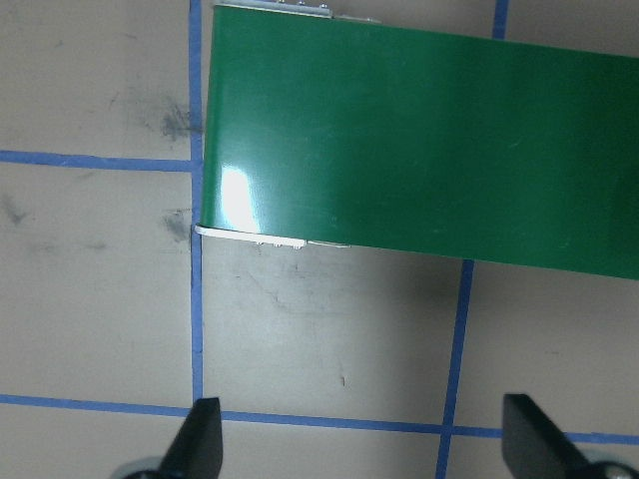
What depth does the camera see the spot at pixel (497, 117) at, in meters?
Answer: approximately 0.320 meters
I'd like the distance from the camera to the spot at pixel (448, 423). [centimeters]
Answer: approximately 44.1 centimeters
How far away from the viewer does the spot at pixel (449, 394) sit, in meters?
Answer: approximately 0.435 meters
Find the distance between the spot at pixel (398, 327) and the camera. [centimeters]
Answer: approximately 42.2 centimeters
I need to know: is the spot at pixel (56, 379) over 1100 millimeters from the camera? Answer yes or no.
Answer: no
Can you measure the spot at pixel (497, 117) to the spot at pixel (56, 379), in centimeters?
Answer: approximately 45.5 centimeters
